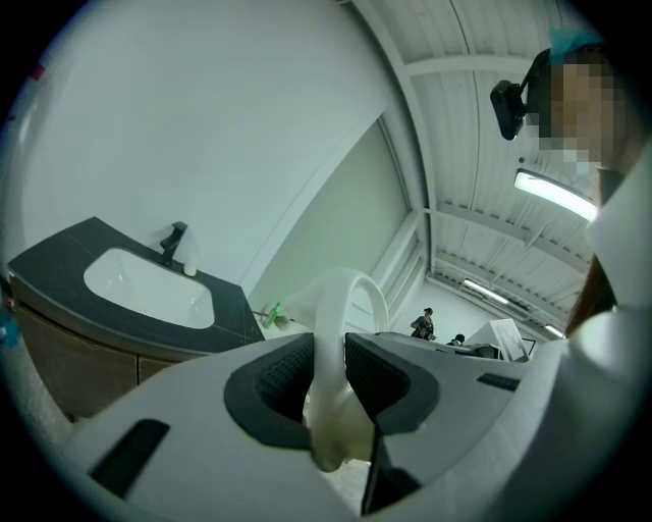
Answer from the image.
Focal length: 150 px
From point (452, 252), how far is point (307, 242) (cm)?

The distance is about 377.2 cm.

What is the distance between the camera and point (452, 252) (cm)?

It's roughly 315.2 cm from the lens.

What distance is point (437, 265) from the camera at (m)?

Maybe 4.224 m.

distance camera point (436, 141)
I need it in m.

Somewhere near 1.276 m.

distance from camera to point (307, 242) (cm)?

I'd say 121.9 cm.

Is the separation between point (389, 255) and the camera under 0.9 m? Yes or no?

No

